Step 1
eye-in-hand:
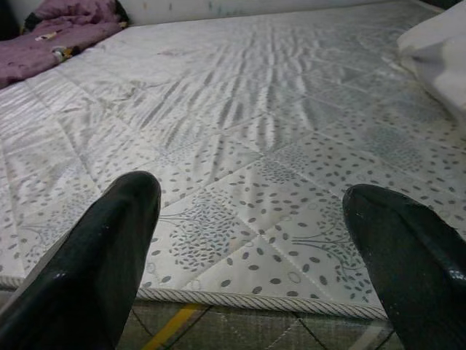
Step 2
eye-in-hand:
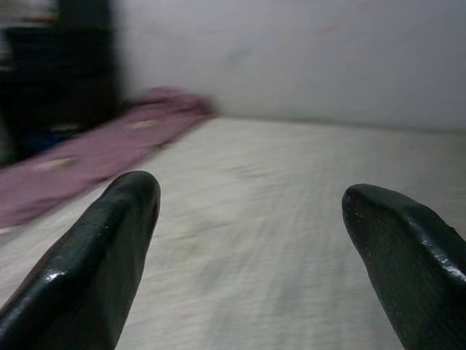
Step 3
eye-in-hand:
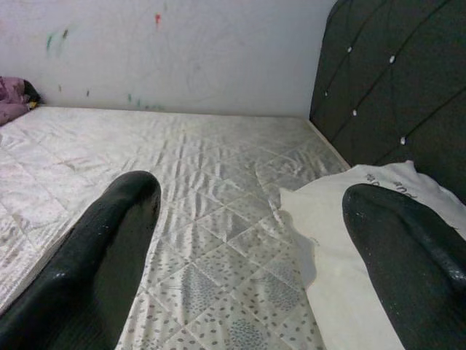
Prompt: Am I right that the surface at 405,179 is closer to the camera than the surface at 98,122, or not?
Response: yes

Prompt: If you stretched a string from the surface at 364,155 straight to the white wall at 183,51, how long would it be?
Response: about 84.0 cm

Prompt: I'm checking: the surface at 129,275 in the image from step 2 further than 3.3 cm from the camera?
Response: yes

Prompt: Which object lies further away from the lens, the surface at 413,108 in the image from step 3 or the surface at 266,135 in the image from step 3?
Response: the surface at 266,135 in the image from step 3

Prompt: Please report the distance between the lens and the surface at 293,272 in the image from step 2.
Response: about 60.8 cm

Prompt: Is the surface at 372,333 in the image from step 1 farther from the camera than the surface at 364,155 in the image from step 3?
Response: no

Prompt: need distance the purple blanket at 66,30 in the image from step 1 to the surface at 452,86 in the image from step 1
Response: about 140.9 cm

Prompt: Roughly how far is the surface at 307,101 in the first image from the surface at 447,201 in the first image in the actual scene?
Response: about 28.6 cm

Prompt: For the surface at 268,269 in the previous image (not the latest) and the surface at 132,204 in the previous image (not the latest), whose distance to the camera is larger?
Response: the surface at 268,269 in the previous image (not the latest)

